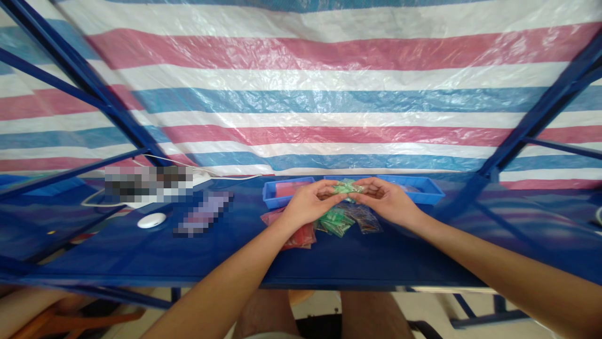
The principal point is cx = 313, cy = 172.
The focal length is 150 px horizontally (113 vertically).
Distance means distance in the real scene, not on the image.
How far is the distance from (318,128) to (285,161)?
0.197 meters

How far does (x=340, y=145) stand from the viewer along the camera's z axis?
548 mm

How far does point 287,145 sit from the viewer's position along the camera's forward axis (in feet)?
1.775

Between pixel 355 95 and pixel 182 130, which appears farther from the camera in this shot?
pixel 182 130

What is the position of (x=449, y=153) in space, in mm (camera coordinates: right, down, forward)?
(478, -87, 539)

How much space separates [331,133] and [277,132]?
179 mm

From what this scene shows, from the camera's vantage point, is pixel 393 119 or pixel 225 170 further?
pixel 225 170

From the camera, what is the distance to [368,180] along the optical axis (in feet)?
1.073

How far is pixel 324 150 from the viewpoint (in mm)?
553

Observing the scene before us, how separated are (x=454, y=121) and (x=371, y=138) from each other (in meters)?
0.238

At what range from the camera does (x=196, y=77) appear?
38.8cm

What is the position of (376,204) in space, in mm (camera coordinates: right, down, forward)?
(118, 81, 289)

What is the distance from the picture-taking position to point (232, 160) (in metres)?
0.603

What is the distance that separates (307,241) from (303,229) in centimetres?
3.0

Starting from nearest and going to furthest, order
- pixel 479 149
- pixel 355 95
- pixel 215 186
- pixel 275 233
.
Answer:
1. pixel 275 233
2. pixel 355 95
3. pixel 479 149
4. pixel 215 186

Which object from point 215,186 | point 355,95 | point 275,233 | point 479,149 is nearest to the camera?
point 275,233

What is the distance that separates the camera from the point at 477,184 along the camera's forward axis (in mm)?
553

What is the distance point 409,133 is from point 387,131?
7.8cm

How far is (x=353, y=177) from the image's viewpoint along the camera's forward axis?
1.534 feet

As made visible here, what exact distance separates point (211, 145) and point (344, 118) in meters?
0.484

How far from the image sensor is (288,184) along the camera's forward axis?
0.462 metres

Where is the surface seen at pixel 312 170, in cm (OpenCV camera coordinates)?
(-0.7, -0.8, 59.4)

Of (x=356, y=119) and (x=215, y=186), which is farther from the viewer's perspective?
(x=215, y=186)
